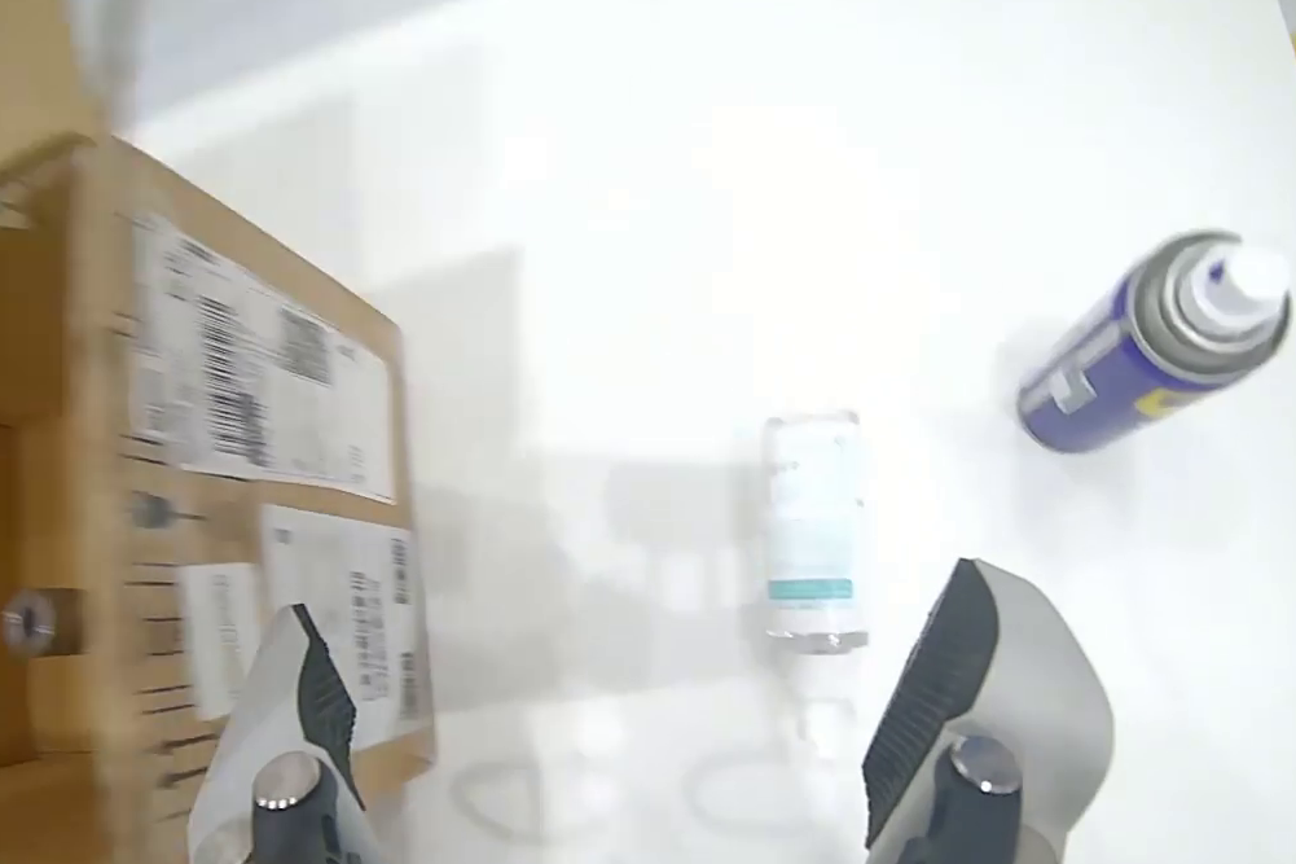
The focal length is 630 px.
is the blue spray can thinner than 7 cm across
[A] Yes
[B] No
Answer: A
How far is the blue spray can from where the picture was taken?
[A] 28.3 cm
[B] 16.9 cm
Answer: B
